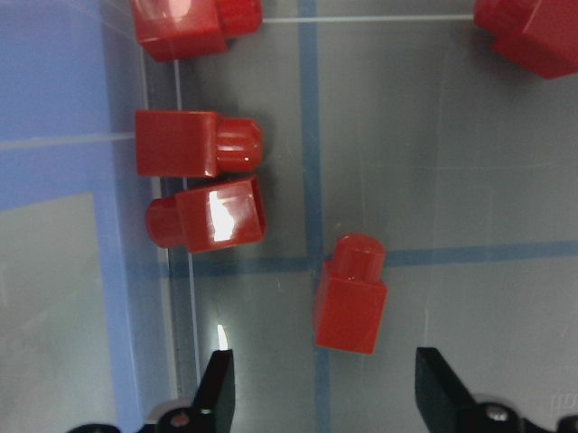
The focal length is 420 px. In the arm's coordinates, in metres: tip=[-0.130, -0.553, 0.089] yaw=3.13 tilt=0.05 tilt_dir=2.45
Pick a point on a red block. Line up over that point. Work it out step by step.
Red block: at (350, 293)
Spot straight below the gripper: (311, 310)
Error right in the picture ≈ 0.019 m
Error up in the picture ≈ 0.012 m
Picture right, in the arm's axes = (cos(yaw), sin(yaw)) = (cos(3.13), sin(3.13)) = (-1.000, 0.012)
Picture up, in the arm's axes = (-sin(yaw), cos(yaw)) = (-0.012, -1.000)
Move = error right × picture right + error up × picture up = 0.019 × (-1.000, 0.012) + 0.012 × (-0.012, -1.000) = (-0.019, -0.012) m
Goal = tip + move = (-0.130, -0.553) + (-0.019, -0.012) = (-0.149, -0.565) m
Length of the move = √((-0.019)² + (-0.012)²) = 0.022 m
Lined up before moving (within 0.02 m)? 0.022 ≥ 0.02, so no
